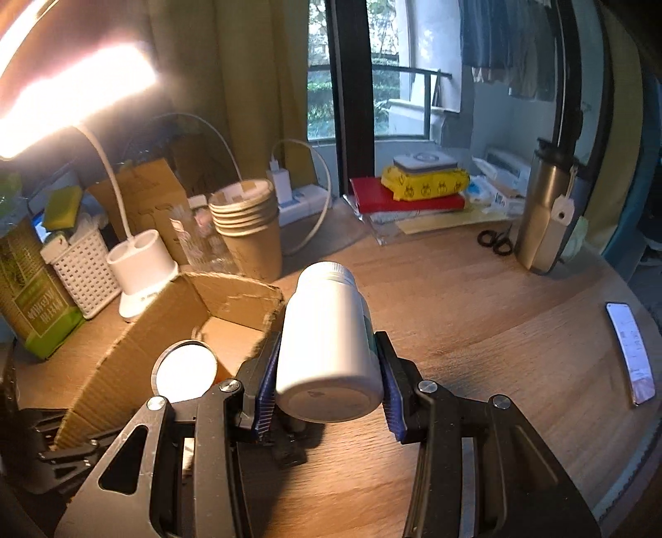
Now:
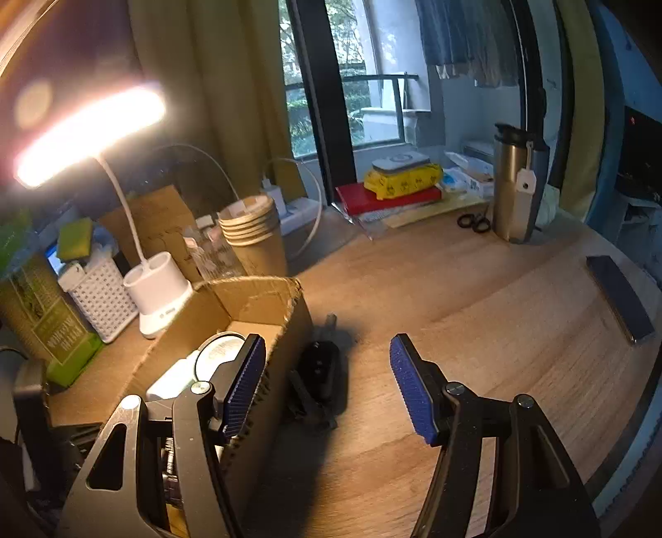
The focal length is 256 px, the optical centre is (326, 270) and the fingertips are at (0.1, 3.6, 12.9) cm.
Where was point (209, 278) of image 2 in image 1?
[194, 265]
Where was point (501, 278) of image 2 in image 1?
[516, 313]
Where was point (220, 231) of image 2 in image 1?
[210, 216]
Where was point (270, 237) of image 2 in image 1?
[264, 230]
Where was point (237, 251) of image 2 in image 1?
[227, 241]
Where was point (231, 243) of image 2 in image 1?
[220, 231]
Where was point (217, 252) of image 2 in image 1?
[208, 237]
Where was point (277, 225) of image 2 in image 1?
[275, 216]
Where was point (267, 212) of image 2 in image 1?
[264, 200]
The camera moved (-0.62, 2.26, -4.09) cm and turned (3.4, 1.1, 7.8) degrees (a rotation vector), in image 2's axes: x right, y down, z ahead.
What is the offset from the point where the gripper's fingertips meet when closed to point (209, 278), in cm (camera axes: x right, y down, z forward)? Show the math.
Same point in image 1: (194, 265)
Lens distortion: small
Without the rotation = (194, 265) rotated by (-3.4, -1.1, -7.8) degrees = (189, 299)
Parallax in y = 299 - 278 = 21 px
Pixels from centre = 299 - 270 = 29 px
Depth = (focal length · move down - pixels from centre · move ahead) / parallax = (256 · 2.26 - 29 · (-4.09)) / 21 = (578.56 - (-118.61)) / 21 = 697.17 / 21 = 33.2 cm
Right of the camera ≈ -16.5 cm
Down from the camera ≈ 1.1 cm
From the fingertips = (right, down, depth) - fingertips = (-16.5, 1.1, 33.2) - (0.1, 3.6, 12.9) = (-16.6, -2.5, 20.3) cm
Would closing now pinch that exact spot? no
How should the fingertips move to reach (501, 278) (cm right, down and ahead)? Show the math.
Same point in image 1: (516, 313)
Lens distortion: too large to triangulate
Depth by eye ≈ 26.9 cm
Right of the camera ≈ 22.1 cm
Down from the camera ≈ 1.0 cm
From the fingertips = (right, down, depth) - fingertips = (22.1, 1.0, 26.9) - (0.1, 3.6, 12.9) = (22.0, -2.6, 14.0) cm
Would closing now pinch that exact spot? no
